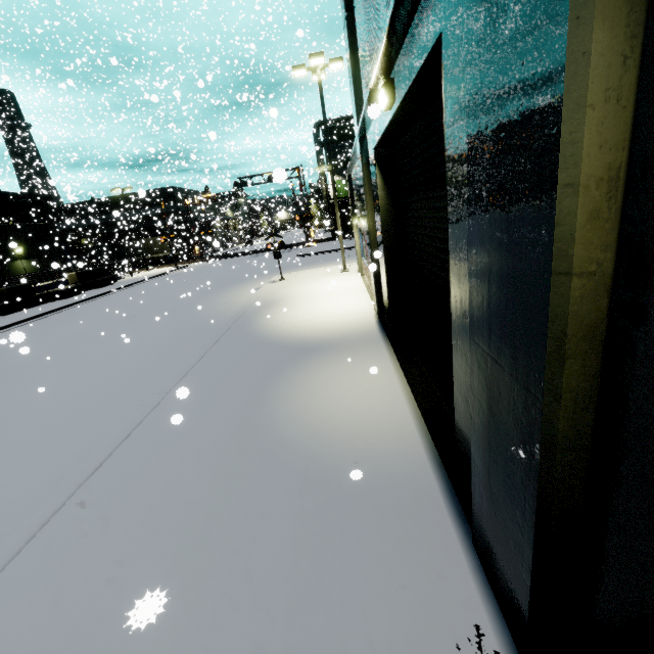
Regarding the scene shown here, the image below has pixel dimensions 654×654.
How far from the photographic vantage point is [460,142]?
261 cm

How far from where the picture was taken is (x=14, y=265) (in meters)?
26.8

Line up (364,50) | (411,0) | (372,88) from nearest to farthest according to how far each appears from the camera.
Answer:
1. (411,0)
2. (372,88)
3. (364,50)

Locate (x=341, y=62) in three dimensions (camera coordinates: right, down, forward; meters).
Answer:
(0.70, -12.50, 15.47)

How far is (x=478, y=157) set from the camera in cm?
187

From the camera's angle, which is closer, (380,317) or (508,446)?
(508,446)

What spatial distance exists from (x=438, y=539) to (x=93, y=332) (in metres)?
16.8

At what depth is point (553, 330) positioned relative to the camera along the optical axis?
142 centimetres

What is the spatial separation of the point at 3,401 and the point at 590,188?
12646mm

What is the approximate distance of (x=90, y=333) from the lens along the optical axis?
1489cm

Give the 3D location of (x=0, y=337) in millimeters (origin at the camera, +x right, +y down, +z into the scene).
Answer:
(-17114, 562, 17141)

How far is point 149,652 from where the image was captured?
8.65ft

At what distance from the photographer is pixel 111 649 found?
2697 mm

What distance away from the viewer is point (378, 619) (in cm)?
261

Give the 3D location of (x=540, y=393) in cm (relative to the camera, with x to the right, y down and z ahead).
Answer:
(102, 32, 157)

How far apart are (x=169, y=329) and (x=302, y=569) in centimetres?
1230

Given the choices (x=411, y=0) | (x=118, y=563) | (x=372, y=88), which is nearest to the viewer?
(x=411, y=0)

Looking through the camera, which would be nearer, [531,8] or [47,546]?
[531,8]

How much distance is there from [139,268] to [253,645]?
54.1 m

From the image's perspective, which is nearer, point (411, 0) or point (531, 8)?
point (531, 8)

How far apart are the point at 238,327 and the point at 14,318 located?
19.8m

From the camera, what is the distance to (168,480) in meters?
4.51

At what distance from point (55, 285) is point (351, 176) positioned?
2778 centimetres
